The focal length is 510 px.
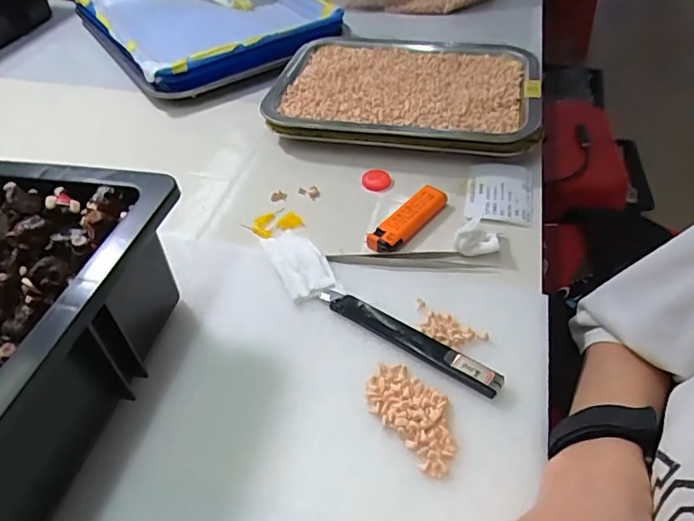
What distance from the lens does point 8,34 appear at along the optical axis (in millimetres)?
694

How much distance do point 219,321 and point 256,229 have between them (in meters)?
0.096

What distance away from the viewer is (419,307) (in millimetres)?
348

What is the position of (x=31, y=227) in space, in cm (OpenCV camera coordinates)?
(-17.8, -1.9, 29.6)

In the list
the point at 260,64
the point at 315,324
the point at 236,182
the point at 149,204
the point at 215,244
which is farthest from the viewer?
the point at 260,64

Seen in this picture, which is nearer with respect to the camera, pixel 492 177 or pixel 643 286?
pixel 643 286

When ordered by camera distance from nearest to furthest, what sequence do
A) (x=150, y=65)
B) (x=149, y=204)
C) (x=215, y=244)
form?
(x=149, y=204) < (x=215, y=244) < (x=150, y=65)

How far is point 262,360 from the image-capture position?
1.086ft

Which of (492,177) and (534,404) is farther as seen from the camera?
(492,177)

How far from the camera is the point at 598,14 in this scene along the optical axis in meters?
2.340

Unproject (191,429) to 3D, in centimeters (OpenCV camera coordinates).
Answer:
(-8.9, 9.7, 29.9)

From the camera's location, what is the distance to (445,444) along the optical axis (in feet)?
0.925

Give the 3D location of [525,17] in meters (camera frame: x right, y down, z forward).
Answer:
(0.290, -0.394, 0.824)

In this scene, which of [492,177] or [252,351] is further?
[492,177]

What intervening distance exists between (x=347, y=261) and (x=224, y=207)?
5.17 inches

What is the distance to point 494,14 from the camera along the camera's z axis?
0.744m

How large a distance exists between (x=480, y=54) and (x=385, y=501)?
0.468 meters

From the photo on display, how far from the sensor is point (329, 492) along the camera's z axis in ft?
0.890

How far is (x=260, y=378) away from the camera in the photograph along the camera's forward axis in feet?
1.055

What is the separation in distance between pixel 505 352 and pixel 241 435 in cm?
17.0

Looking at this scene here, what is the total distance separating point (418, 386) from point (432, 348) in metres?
0.027

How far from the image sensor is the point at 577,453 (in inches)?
10.16

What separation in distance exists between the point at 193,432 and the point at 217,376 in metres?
0.037
